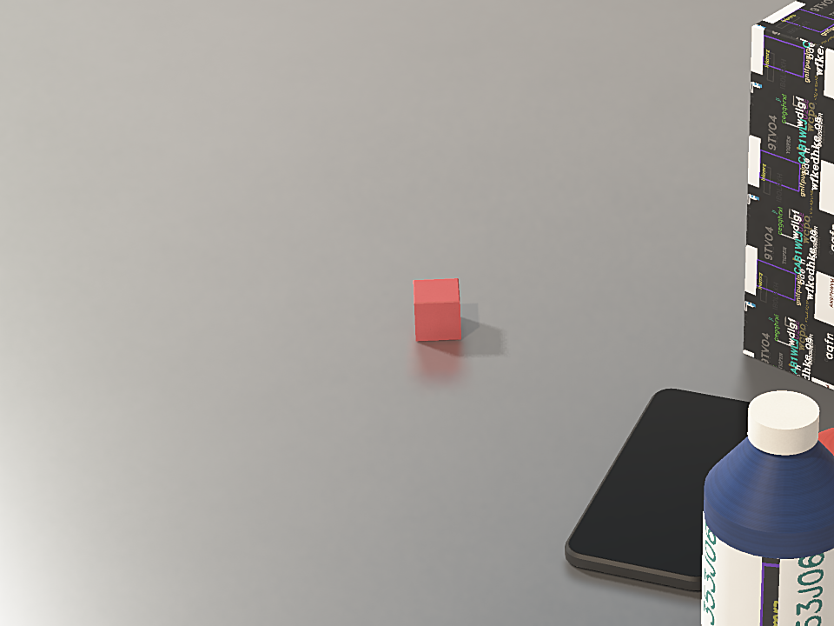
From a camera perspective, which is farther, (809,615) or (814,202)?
(814,202)

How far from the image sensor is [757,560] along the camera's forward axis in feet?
3.922

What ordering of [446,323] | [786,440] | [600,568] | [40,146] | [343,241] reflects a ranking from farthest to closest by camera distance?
[40,146] → [343,241] → [446,323] → [600,568] → [786,440]

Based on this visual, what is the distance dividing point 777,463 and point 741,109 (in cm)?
56.7

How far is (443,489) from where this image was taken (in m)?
1.384

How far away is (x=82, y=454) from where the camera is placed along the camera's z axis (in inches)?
56.03

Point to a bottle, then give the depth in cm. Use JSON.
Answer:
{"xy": [771, 522], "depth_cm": 118.7}

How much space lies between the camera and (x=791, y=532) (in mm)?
1185

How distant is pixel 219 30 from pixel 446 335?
422 mm

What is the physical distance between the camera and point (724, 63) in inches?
69.92

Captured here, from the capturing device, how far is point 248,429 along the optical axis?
1.437m

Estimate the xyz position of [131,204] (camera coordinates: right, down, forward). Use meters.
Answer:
(-0.168, -0.064, 1.646)

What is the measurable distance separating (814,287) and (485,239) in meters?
0.237

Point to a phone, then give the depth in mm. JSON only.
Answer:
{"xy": [659, 491], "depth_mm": 1362}

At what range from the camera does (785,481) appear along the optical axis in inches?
46.75

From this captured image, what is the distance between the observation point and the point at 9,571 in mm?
1339

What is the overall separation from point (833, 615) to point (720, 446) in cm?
19.0

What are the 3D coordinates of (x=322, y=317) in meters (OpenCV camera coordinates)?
(-0.051, 0.003, 1.528)

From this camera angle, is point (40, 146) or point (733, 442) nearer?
point (733, 442)
